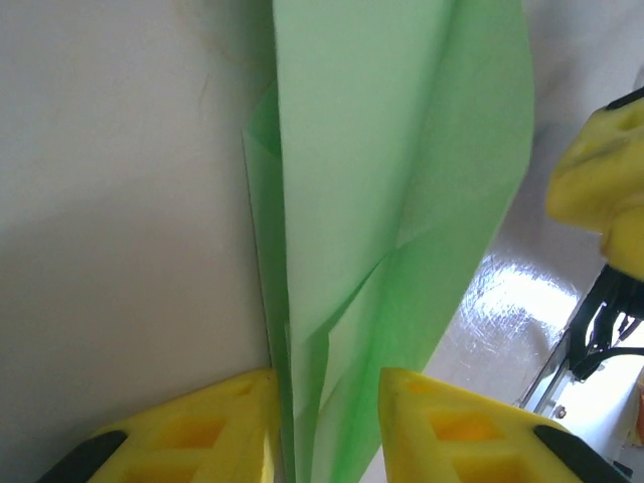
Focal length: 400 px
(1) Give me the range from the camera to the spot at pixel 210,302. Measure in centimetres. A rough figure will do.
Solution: Maybe 8 centimetres.
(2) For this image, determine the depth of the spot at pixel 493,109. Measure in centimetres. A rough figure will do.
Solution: Looks like 11 centimetres.
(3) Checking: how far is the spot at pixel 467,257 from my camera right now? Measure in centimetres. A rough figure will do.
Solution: Maybe 11 centimetres.
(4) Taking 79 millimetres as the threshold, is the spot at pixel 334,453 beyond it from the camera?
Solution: Yes.
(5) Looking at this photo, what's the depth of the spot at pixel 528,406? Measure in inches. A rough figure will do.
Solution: It's 10 inches away.
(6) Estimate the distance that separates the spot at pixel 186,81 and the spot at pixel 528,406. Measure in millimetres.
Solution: 281 millimetres or so.
